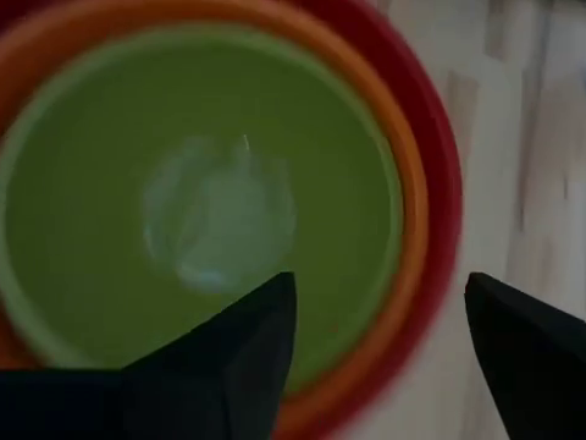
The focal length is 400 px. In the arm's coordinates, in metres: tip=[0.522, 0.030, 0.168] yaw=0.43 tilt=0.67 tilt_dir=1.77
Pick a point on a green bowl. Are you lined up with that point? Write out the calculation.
Green bowl: at (193, 208)
Spot straight below the gripper: (326, 311)
Error right in the picture: about -0.075 m
Error up in the picture: about 0.060 m
Picture right, in the arm's axes = (cos(yaw), sin(yaw)) = (cos(0.43), sin(0.43)) = (0.909, 0.417)
Picture up, in the arm's axes = (-sin(yaw), cos(yaw)) = (-0.417, 0.909)
Move = error right * picture right + error up * picture up = -0.075 * (0.909, 0.417) + 0.060 * (-0.417, 0.909) = (-0.093, 0.023) m
New position = tip + move = (0.522, 0.030) + (-0.093, 0.023) = (0.429, 0.053) m
Distance to move = sqrt((-0.093)^2 + 0.023^2) = 0.096 m
Lined up (within 0.02 m)? 0.096 >= 0.02, so no
